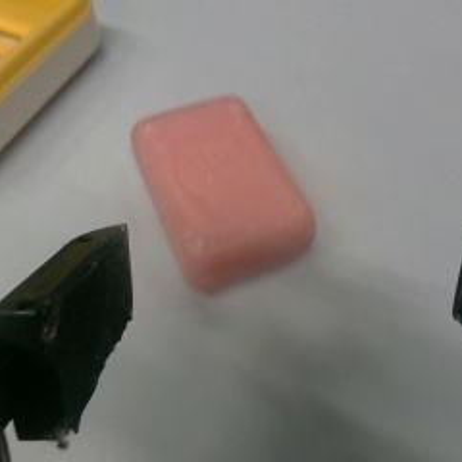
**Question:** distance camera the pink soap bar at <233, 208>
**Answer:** The camera is 151 mm from the pink soap bar at <233, 208>.

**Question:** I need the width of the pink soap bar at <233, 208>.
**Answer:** I'd put it at 50 mm.

